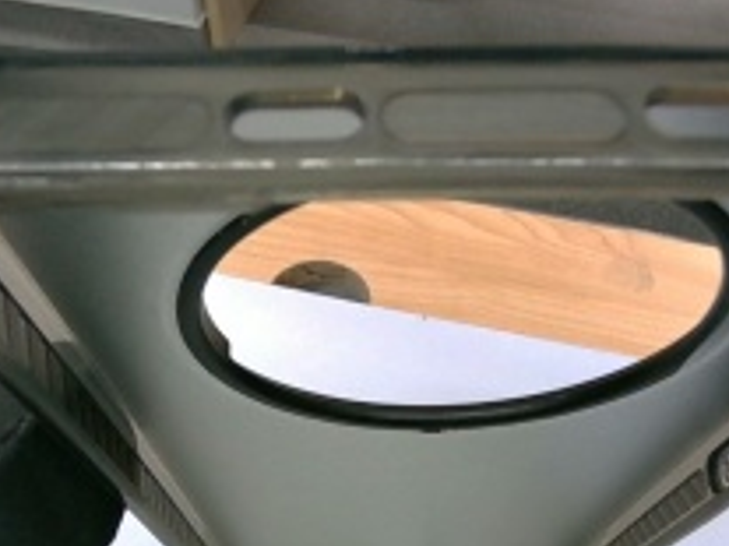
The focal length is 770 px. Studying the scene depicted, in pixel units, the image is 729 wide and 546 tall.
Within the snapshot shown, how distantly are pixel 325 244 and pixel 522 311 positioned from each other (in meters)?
0.101

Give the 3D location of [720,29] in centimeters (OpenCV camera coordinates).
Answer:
(77.1, -52.5, 168.1)

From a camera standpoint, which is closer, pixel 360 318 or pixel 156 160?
pixel 156 160

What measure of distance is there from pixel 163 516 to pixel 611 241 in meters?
0.341

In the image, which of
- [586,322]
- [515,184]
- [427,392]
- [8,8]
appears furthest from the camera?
[8,8]

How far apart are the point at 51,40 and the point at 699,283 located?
4.974ft

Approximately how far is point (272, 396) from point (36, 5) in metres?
1.691

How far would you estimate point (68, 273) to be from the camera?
0.055 meters

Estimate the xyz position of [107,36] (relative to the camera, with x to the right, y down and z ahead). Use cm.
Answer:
(-51.3, -47.0, 156.0)

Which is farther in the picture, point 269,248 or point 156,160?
point 269,248

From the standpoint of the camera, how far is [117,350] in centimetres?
6.5

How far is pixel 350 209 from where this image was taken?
40.4cm

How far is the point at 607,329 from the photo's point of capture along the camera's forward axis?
346mm

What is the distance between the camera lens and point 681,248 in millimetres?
393

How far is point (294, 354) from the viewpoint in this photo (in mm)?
320

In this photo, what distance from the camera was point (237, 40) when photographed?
1.635m

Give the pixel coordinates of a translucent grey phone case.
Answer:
[452,480]

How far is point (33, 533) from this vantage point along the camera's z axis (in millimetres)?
74
